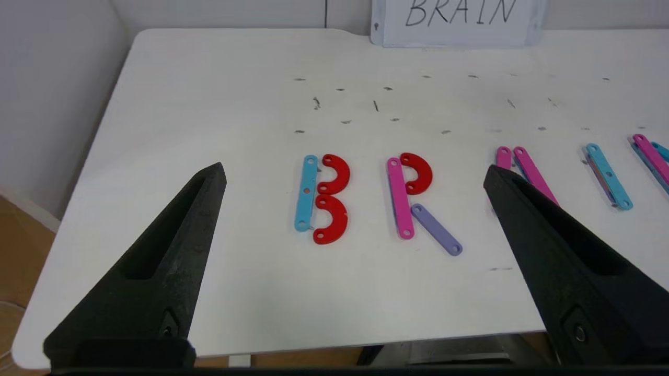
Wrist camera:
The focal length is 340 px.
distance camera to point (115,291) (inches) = 3
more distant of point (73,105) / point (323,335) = point (73,105)
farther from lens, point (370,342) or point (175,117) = point (175,117)
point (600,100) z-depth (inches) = 24
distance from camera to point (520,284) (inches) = 16
